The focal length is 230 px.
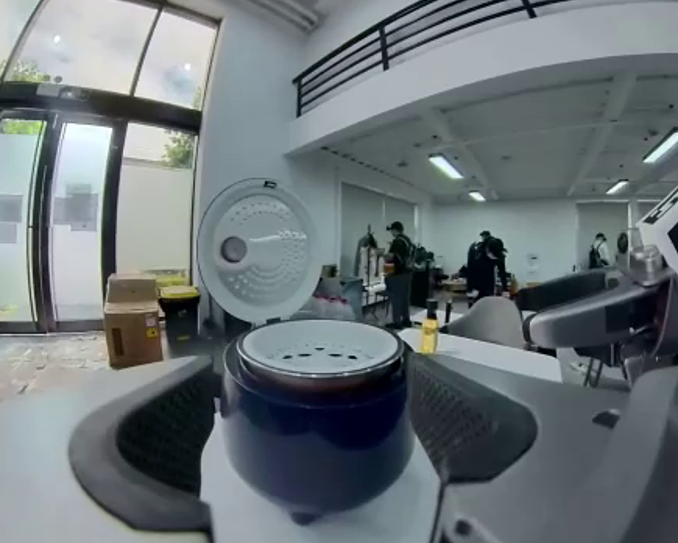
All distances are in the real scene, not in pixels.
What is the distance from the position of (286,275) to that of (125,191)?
4.458 metres

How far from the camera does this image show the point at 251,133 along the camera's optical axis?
4.159 meters

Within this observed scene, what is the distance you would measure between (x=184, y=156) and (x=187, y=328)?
10.433 ft

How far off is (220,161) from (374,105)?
2.949 metres

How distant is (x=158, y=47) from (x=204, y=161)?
2.755 meters

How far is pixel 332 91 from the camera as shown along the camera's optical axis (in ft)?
13.418

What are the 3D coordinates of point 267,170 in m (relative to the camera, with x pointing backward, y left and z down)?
(-4.554, 1.498, -2.116)

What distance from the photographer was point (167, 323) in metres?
3.119

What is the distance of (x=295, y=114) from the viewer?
4.807 metres

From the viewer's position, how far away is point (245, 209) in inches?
21.93

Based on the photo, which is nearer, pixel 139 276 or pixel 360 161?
pixel 139 276

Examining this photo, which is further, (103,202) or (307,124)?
(307,124)

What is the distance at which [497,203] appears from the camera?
8.401 m

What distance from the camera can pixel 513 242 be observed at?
8245mm

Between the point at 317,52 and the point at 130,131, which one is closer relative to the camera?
the point at 130,131

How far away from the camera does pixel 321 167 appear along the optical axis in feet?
18.456

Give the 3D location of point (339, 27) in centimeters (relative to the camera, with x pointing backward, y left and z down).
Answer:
(-373.1, -13.4, -543.3)

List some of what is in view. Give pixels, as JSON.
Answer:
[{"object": "cooker", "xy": [314, 440]}, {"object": "tray", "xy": [321, 350]}]
